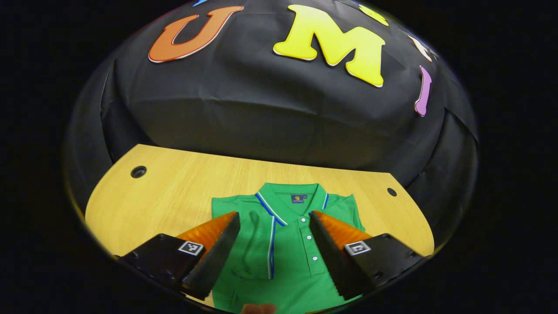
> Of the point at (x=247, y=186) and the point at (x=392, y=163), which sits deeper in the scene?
The point at (x=392, y=163).
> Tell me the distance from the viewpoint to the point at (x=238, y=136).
34.5 centimetres.
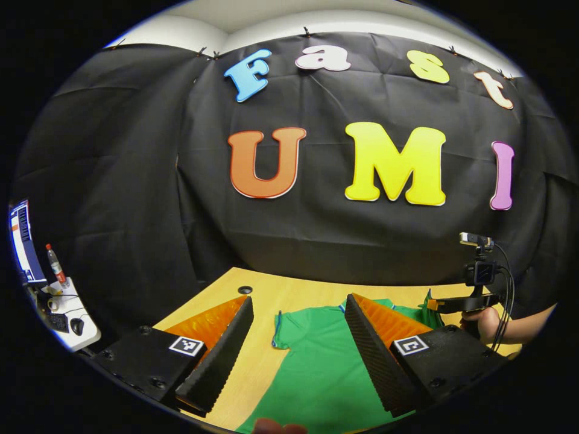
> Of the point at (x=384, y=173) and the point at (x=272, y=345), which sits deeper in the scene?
The point at (x=384, y=173).
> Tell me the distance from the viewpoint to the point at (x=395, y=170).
51.2 centimetres.
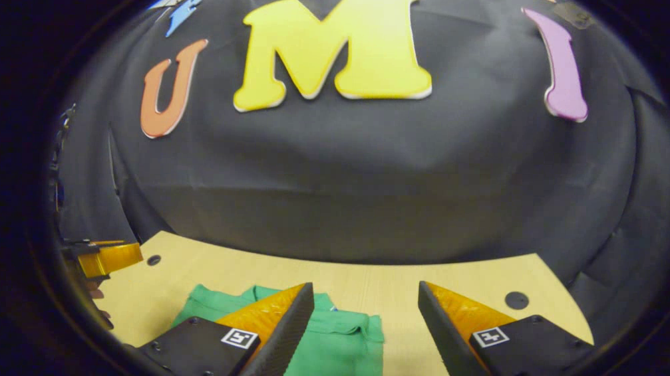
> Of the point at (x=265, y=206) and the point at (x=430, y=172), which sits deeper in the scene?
The point at (x=265, y=206).
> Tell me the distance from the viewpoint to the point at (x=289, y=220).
41.3 centimetres.
